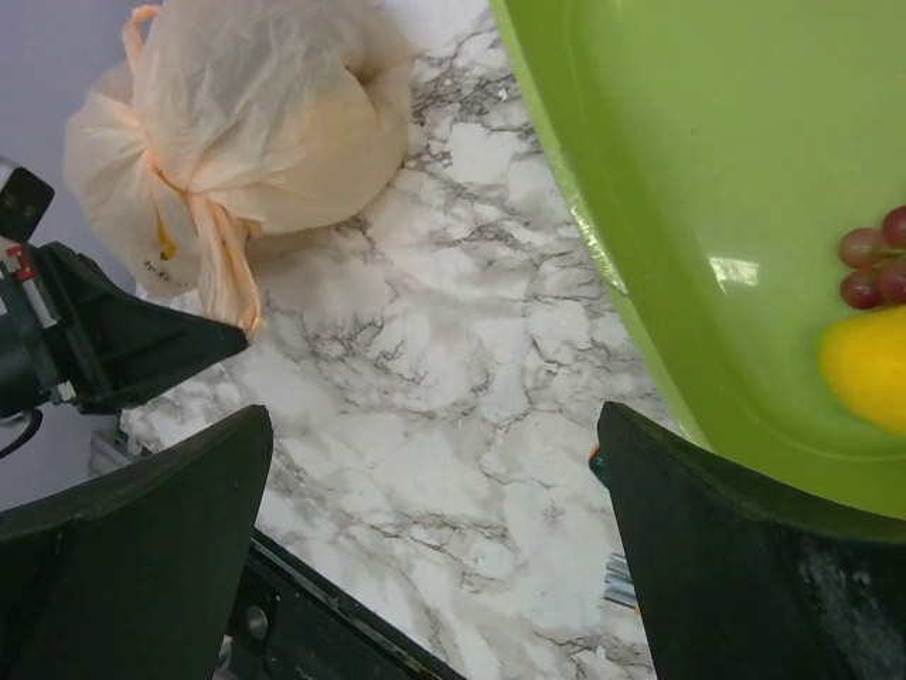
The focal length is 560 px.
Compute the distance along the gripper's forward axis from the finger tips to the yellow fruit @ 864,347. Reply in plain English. The approach-axis offset between the TCP and the yellow fruit @ 864,347 is 0.061 metres.
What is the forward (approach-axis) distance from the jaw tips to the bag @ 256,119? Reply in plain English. The axial distance from the jaws to the bag @ 256,119 is 0.230 metres.
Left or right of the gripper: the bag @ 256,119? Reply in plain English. Measured against the claw, the bag @ 256,119 lies left.
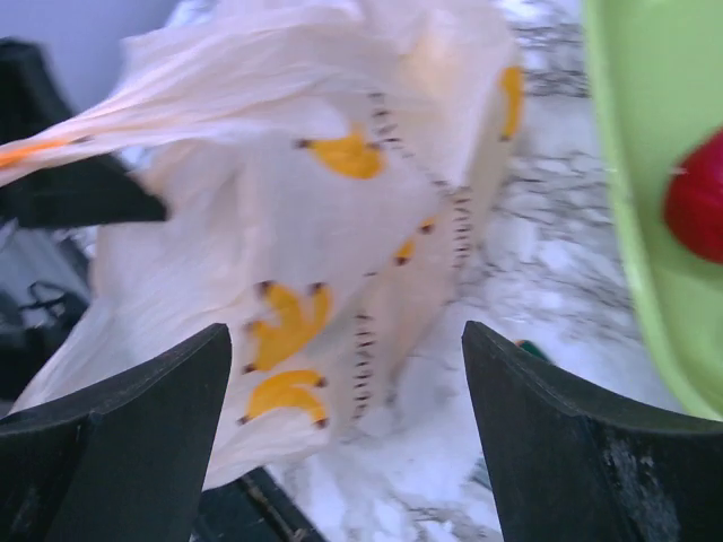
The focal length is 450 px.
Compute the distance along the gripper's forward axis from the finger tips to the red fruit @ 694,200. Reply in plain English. The approach-axis offset between the TCP and the red fruit @ 694,200 is 0.090 metres.
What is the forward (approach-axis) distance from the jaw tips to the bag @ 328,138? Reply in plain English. The axial distance from the jaws to the bag @ 328,138 is 0.094 metres.
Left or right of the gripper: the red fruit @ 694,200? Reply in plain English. Measured against the claw, the red fruit @ 694,200 lies right.
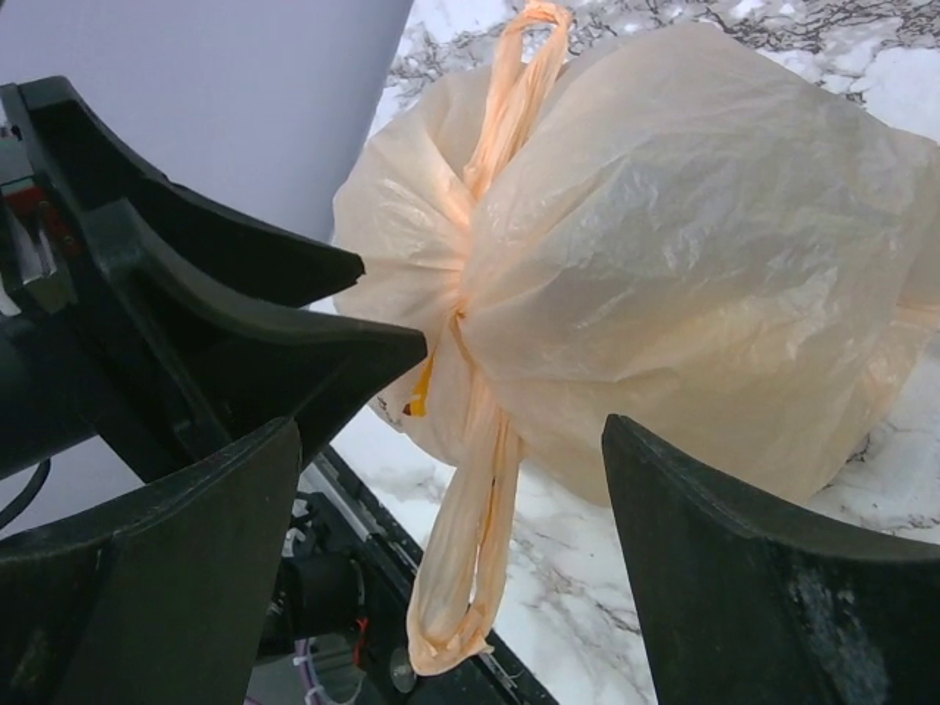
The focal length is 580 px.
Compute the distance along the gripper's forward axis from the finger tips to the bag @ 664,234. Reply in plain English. The approach-axis offset between the TCP and the bag @ 664,234 is 0.061 metres.
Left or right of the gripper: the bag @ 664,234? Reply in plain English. Measured against the claw, the bag @ 664,234 lies right.
